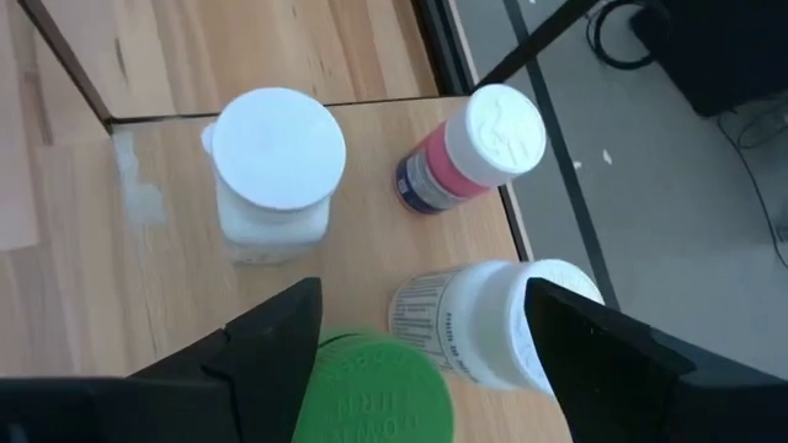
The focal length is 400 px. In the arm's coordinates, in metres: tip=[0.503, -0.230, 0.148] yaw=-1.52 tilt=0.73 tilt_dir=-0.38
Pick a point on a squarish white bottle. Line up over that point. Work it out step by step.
Squarish white bottle: at (273, 172)
Going straight down, the gripper lands at: (343, 313)
Gap right in the picture ≈ -0.043 m
Gap up in the picture ≈ 0.034 m
Picture right, in the arm's axes = (cos(yaw), sin(yaw)) = (cos(-1.52), sin(-1.52)) = (0.051, -0.999)
Picture up, in the arm's axes = (-sin(yaw), cos(yaw)) = (0.999, 0.051)
Move = gap right × picture right + gap up × picture up = -0.043 × (0.051, -0.999) + 0.034 × (0.999, 0.051) = (0.032, 0.045) m
Goal = tip + move = (0.503, -0.230) + (0.032, 0.045) = (0.535, -0.185) m
Length of the move = √(0.032² + 0.045²) = 0.055 m
Lined up already (within 0.02 m)? 0.055 ≥ 0.02, so no
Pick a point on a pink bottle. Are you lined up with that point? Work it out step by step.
Pink bottle: at (474, 147)
Going straight down, the gripper lands at: (343, 313)
Gap right in the picture ≈ 0.030 m
Gap up in the picture ≈ 0.060 m
Picture right, in the arm's axes = (cos(yaw), sin(yaw)) = (cos(-1.52), sin(-1.52)) = (0.051, -0.999)
Picture up, in the arm's axes = (-sin(yaw), cos(yaw)) = (0.999, 0.051)
Move = gap right × picture right + gap up × picture up = 0.030 × (0.051, -0.999) + 0.060 × (0.999, 0.051) = (0.061, -0.027) m
Goal = tip + move = (0.503, -0.230) + (0.061, -0.027) = (0.564, -0.257) m
Length of the move = √(0.061² + (-0.027)²) = 0.067 m
Lined up (within 0.02 m)? 0.067 ≥ 0.02, so no
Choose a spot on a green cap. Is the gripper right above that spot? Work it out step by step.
Green cap: at (373, 388)
Going straight down, the gripper lands at: (343, 313)
Gap right in the picture ≈ -0.015 m (as if seen from straight overhead; perspective puts the point's pixel right of the landing spot)
Gap up in the picture ≈ -0.024 m
Picture right, in the arm's axes = (cos(yaw), sin(yaw)) = (cos(-1.52), sin(-1.52)) = (0.051, -0.999)
Picture up, in the arm's axes = (-sin(yaw), cos(yaw)) = (0.999, 0.051)
Move = gap right × picture right + gap up × picture up = -0.015 × (0.051, -0.999) + (-0.024) × (0.999, 0.051) = (-0.025, 0.014) m
Goal = tip + move = (0.503, -0.230) + (-0.025, 0.014) = (0.478, -0.216) m
Length of the move = √((-0.025)² + 0.014²) = 0.029 m
Lined up (within 0.02 m)? 0.029 ≥ 0.02, so no
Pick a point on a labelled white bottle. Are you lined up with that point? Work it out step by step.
Labelled white bottle: at (494, 326)
Going straight down, the gripper lands at: (343, 313)
Gap right in the picture ≈ 0.030 m
Gap up in the picture ≈ -0.009 m
Picture right, in the arm's axes = (cos(yaw), sin(yaw)) = (cos(-1.52), sin(-1.52)) = (0.051, -0.999)
Picture up, in the arm's axes = (-sin(yaw), cos(yaw)) = (0.999, 0.051)
Move = gap right × picture right + gap up × picture up = 0.030 × (0.051, -0.999) + (-0.009) × (0.999, 0.051) = (-0.007, -0.030) m
Goal = tip + move = (0.503, -0.230) + (-0.007, -0.030) = (0.496, -0.260) m
Length of the move = √((-0.007)² + (-0.030)²) = 0.031 m
Lined up (within 0.02 m)? 0.031 ≥ 0.02, so no
